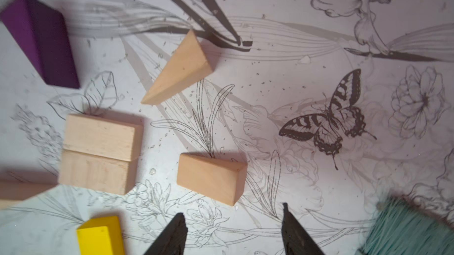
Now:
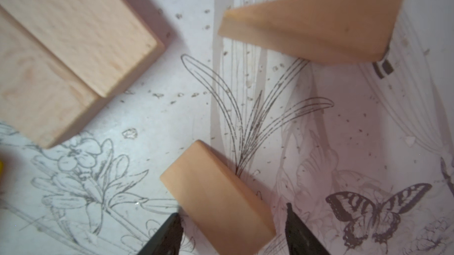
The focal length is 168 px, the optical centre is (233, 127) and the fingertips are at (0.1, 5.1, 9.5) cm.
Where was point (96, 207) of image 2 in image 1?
[160, 216]
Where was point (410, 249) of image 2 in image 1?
[399, 121]
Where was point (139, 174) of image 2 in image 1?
[167, 188]
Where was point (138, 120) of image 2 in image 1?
[152, 163]
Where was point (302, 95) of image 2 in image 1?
[213, 94]
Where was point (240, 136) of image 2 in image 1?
[199, 137]
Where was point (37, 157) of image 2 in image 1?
[126, 205]
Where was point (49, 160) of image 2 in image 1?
[131, 204]
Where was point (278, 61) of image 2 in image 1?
[189, 91]
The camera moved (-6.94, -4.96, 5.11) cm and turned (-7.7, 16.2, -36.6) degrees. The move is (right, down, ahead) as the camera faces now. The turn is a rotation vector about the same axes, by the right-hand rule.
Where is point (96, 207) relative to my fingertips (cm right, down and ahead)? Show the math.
In image 1: (160, 216)
Lens distortion: small
Corrected for the turn = (160, 216) rotated by (7.7, -16.2, 36.6) degrees = (59, 120)
Disparity in y = 120 - 207 = -87 px
Pixels from centre = 120 - 127 = -7 px
Depth = (focal length * move down - pixels from centre * move ahead) / disparity = (168 * (-4.96) - (-7) * 5.11) / (-87) = (-833.28 - (-35.77)) / (-87) = -797.51 / (-87) = 9.2 cm
Right of the camera: about -7.5 cm
Down from the camera: about 4.1 cm
Offset = (right, down, depth) - fingertips = (-7.5, 4.1, 9.2) - (0.1, 5.1, 9.5) = (-7.6, -1.0, -0.3) cm
Would the fingertips close on that exact spot? no
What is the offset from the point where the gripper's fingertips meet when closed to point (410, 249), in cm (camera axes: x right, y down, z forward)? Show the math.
In image 1: (399, 121)
Lens distortion: small
Corrected for the turn = (399, 121) rotated by (7.7, -16.2, 36.6) degrees = (308, 170)
Disparity in x = 308 - 410 = -102 px
Pixels from centre = 308 - 233 = 75 px
Depth = (focal length * move right - pixels from centre * move ahead) / disparity = (168 * (-6.94) - 75 * 5.11) / (-102) = (-1165.92 - 383.25) / (-102) = -1549.17 / (-102) = 15.2 cm
Right of the camera: about 16.1 cm
Down from the camera: about 10.3 cm
Offset = (right, down, depth) - fingertips = (16.1, 10.3, 15.2) - (0.1, 5.1, 9.5) = (16.0, 5.2, 5.7) cm
Would the fingertips close on that exact spot? no
